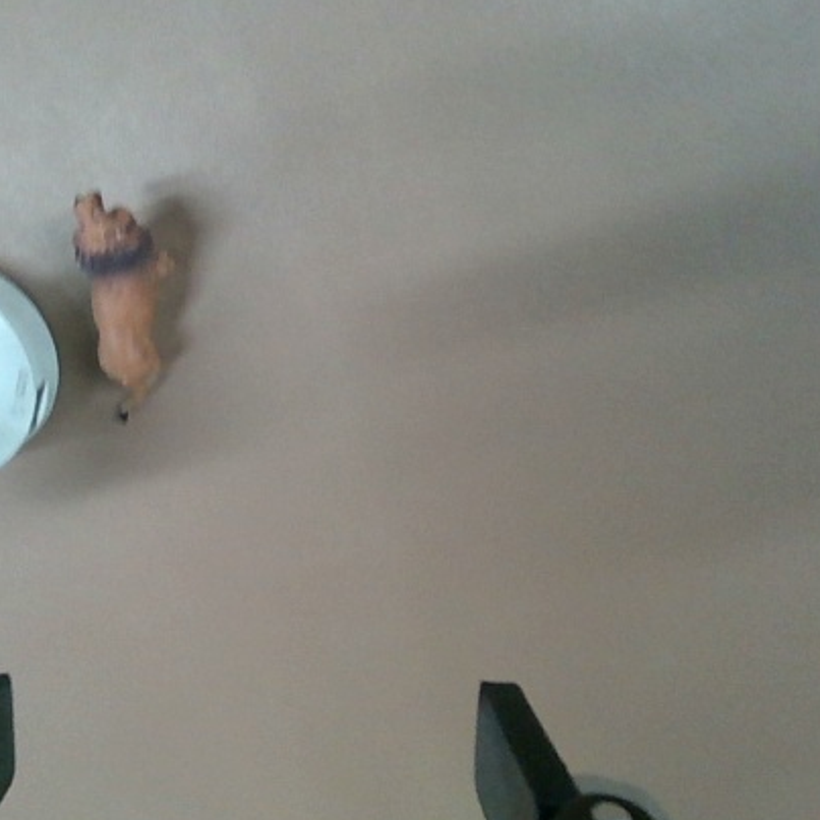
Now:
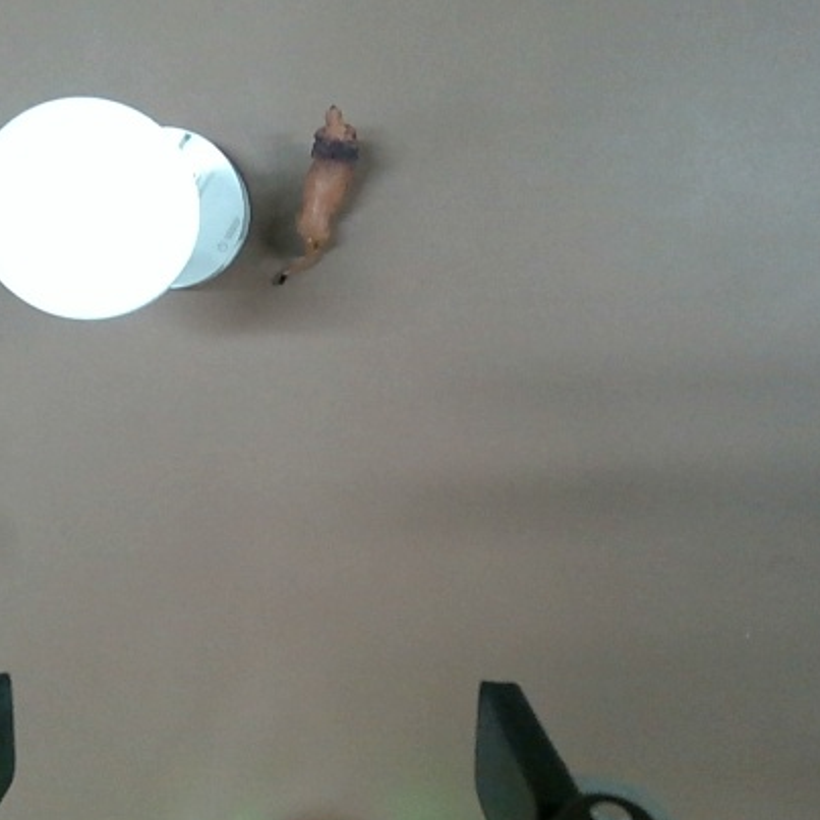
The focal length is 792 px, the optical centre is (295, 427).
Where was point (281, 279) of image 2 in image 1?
[123, 416]
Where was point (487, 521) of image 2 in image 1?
[490, 641]
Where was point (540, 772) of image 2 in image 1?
on the gripper
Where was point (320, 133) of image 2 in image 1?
[76, 242]
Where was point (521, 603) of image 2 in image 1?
[561, 721]
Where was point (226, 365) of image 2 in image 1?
[96, 530]
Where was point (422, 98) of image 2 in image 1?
[237, 110]
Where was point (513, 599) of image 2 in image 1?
[549, 719]
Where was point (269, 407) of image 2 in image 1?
[167, 568]
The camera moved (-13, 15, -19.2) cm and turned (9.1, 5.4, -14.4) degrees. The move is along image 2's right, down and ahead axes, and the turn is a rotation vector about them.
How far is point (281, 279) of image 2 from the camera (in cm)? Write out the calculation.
In image 1: (123, 416)
Lens distortion: small
Corrected for the turn = (123, 416) rotated by (-9.1, -5.4, 14.4) degrees = (35, 489)
Parallax in x = 35 - 281 = -246 px
Pixels from centre = 35 - 295 = -260 px
Depth = (focal length * move right - pixels from centre * move ahead) / parallax = (792 * (-13) - (-260) * (-19.2)) / (-246) = (-10296 - 4992) / (-246) = -15288 / (-246) = 62.1 cm
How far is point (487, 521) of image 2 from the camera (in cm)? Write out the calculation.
In image 1: (490, 641)
Lens distortion: small
Corrected for the turn = (490, 641) rotated by (-9.1, -5.4, 14.4) degrees = (345, 813)
Parallax in y = 813 - 521 = 292 px
Pixels from centre = 813 - 427 = 386 px
Depth = (focal length * move down - pixels from centre * move ahead) / parallax = (792 * 15 - 386 * (-19.2)) / 292 = (11880 - (-7411.2)) / 292 = 19291.2 / 292 = 66.1 cm
